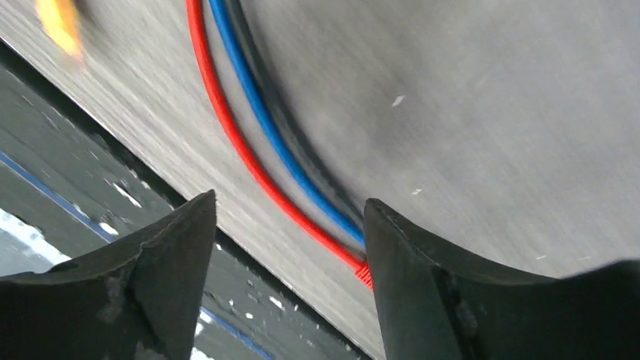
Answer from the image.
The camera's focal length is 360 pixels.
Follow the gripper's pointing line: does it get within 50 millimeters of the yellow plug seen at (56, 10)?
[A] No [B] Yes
[A]

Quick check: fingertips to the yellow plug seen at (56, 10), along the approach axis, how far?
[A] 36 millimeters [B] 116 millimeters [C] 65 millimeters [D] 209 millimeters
[C]

